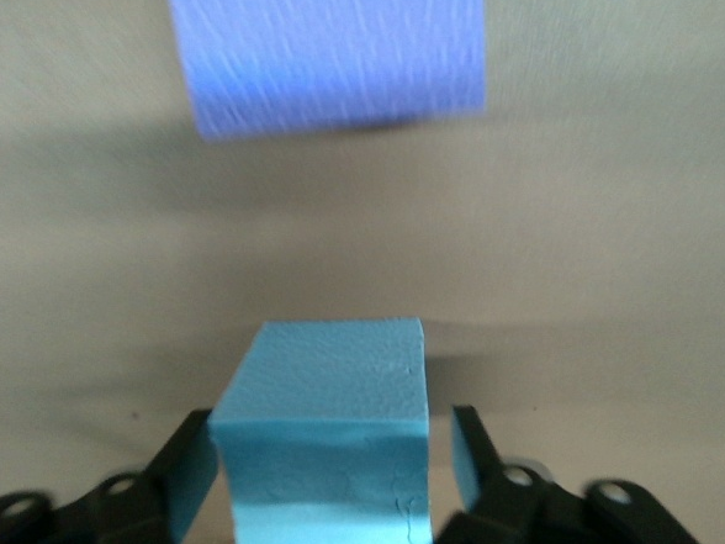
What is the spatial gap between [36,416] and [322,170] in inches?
6.12

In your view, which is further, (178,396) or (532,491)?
(178,396)

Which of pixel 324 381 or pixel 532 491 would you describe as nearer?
pixel 532 491

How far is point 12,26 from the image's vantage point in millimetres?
145

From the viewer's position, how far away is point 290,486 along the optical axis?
0.402ft

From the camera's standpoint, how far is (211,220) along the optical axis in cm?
16.2

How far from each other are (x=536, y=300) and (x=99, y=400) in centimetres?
17.2

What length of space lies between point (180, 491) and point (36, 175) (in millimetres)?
118

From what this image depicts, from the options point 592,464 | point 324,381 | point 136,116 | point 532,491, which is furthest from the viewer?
point 592,464

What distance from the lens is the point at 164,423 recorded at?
0.19m

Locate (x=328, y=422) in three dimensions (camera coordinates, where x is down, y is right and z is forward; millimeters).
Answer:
(36, -8, 116)

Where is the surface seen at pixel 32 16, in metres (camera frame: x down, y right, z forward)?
(-0.078, -0.100, 0.144)

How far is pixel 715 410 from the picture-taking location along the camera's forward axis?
174 millimetres

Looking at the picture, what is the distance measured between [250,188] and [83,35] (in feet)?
0.22

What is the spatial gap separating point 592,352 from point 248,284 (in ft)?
0.41

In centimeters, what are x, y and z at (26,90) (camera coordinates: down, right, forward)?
(-5.8, -10.7, 15.1)

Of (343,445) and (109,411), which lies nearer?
(343,445)

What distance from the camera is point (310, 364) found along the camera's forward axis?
13.8 cm

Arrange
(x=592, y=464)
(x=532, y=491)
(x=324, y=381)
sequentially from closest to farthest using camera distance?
1. (x=532, y=491)
2. (x=324, y=381)
3. (x=592, y=464)

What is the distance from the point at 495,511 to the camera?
0.10 meters

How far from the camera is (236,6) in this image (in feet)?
0.29

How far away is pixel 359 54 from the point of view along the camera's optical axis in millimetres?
92

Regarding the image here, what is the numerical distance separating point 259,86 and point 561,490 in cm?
10.9
